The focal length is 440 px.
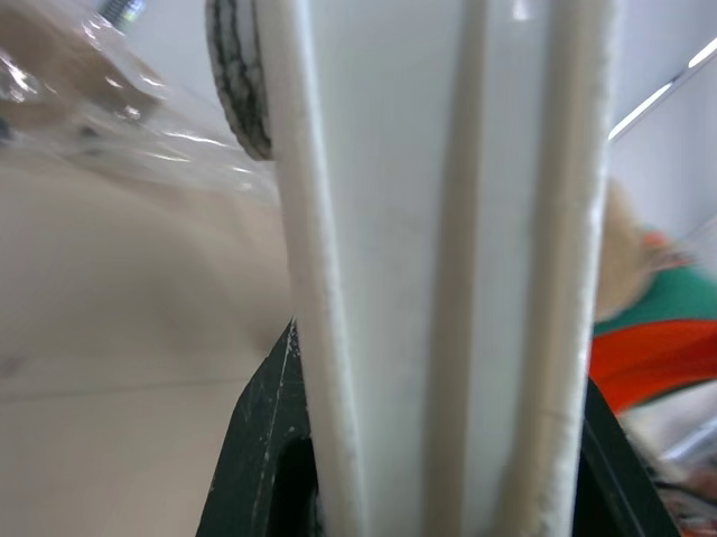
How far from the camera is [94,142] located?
323mm

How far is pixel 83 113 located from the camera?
320 millimetres

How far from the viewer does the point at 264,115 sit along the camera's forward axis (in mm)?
61

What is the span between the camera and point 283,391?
6.6 centimetres

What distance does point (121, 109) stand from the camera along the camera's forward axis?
1.172 feet

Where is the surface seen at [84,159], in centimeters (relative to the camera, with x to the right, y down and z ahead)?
(-20.1, -8.2, 32.0)

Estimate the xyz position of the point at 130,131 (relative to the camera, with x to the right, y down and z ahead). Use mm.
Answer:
(-187, -114, 359)

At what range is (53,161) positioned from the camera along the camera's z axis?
0.30 meters

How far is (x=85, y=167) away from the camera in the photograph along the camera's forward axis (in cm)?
32.2

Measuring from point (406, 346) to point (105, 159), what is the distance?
1.155ft

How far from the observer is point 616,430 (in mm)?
67

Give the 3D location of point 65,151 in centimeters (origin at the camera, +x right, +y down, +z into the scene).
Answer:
(-20.6, -8.4, 30.7)

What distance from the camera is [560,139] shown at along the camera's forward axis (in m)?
0.06
